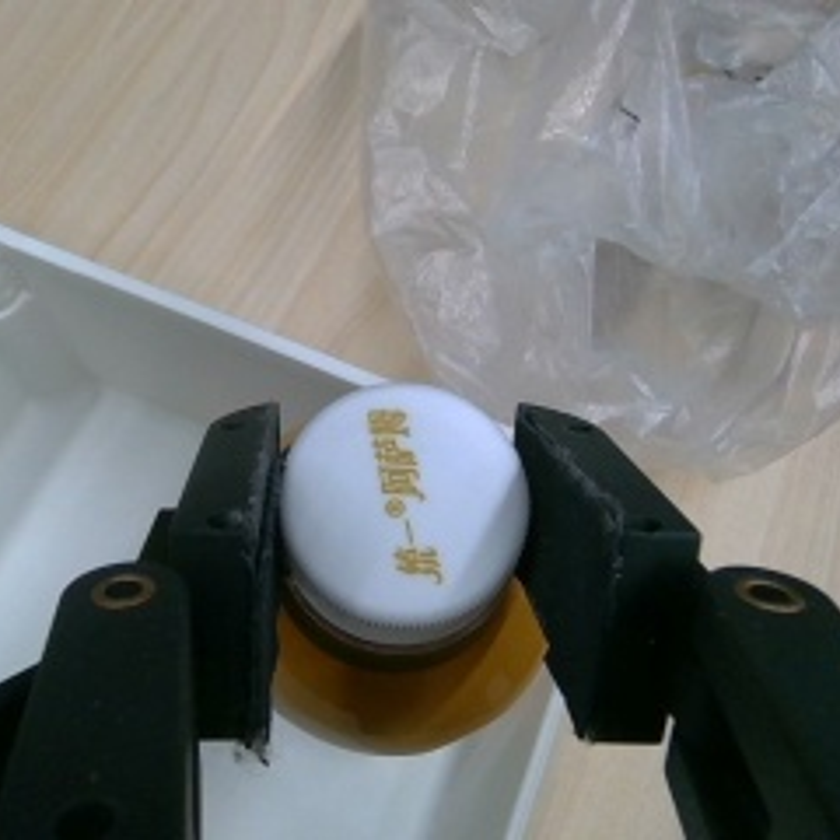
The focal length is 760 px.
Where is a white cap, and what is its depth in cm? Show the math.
Location: (400, 491)
Endpoints: (404, 386), (404, 645)
Apparent size = 645 - 386 = 259 px
Real size ≈ 3.4 cm
Depth = focal length · real size / apparent size = 760 · 3.4 / 259 = 10.0 cm
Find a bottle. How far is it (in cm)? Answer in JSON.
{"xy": [407, 624], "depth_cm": 8.5}
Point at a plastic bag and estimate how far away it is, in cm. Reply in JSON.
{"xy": [715, 194], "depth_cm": 22.8}
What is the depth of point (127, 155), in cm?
31.7
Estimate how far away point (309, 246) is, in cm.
30.0
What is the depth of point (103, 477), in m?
0.265
